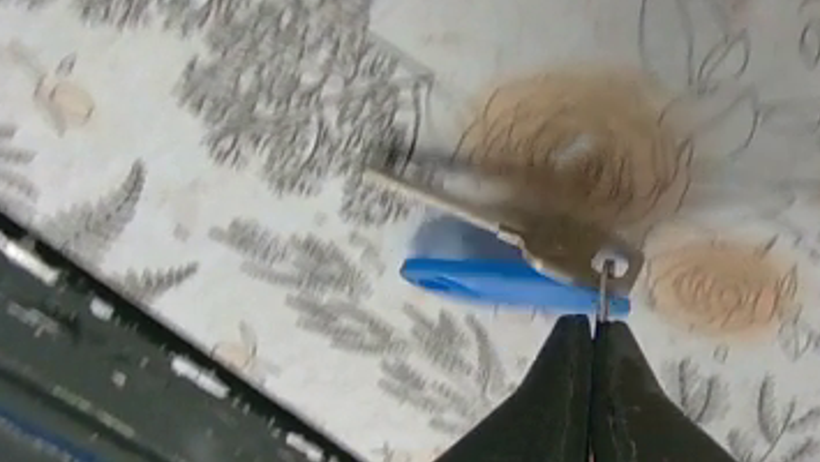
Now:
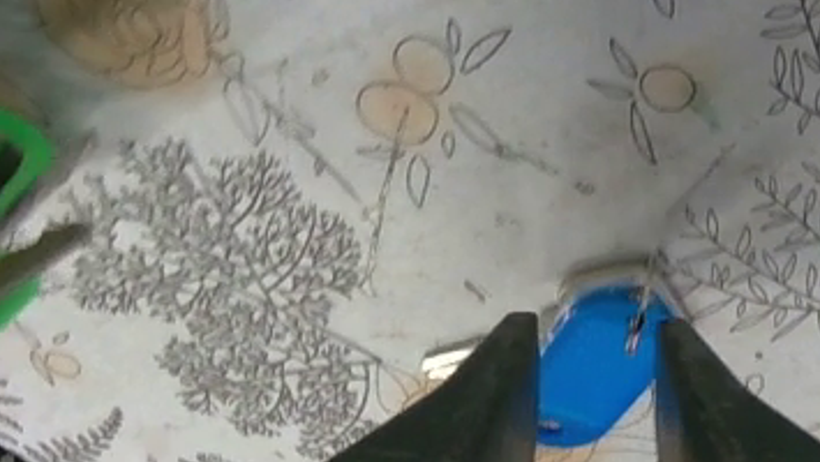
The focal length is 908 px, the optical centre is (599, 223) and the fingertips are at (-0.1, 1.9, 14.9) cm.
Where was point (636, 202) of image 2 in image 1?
out of view
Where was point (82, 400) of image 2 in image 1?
[98, 152]
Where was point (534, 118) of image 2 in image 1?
out of view
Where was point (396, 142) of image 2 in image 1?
out of view
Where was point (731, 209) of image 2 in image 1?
out of view
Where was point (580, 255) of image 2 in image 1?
out of view
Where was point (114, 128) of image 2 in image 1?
out of view
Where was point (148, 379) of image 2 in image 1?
[169, 121]
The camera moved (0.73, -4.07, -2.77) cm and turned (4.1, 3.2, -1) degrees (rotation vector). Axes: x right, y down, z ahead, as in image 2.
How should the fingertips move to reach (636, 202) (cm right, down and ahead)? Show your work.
Same point in image 1: out of view, so can't triangulate
Depth ≈ 14.8 cm
Right of the camera = (x - centre x) · depth / focal length = (636 - 599) · 14.8 / 908 = 0.6 cm
Down from the camera = (y - centre y) · depth / focal length = (202 - 223) · 14.8 / 908 = -0.3 cm
Offset = (right, down, depth) - fingertips = (0.6, -0.3, 14.8) - (-0.1, 1.9, 14.9) = (0.7, -2.2, -0.1) cm
Would closing now pinch that exact spot? no
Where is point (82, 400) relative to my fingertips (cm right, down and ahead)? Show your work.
Same point in image 1: (98, 152)
Lens distortion: small
Without the rotation = (98, 152) rotated by (-4.1, -3.2, 1) degrees = (32, 206)
Shift in y = 206 - 400 = -194 px
Pixels from centre = 206 - 223 = -17 px
Depth = (focal length · move down - pixels from centre · move ahead) / shift = (908 · (-4.07) - (-17) · (-2.77)) / (-194) = (-3695.56 - 47.09) / (-194) = -3742.65 / (-194) = 19.3 cm
Right of the camera = (x - centre x) · depth / focal length = (82 - 599) · 19.3 / 908 = -11.0 cm
Down from the camera = (y - centre y) · depth / focal length = (400 - 223) · 19.3 / 908 = 3.8 cm
Offset = (right, down, depth) - fingertips = (-11.0, 3.8, 19.3) - (-0.1, 1.9, 14.9) = (-10.9, 1.9, 4.4) cm
Would closing now pinch that exact spot? no
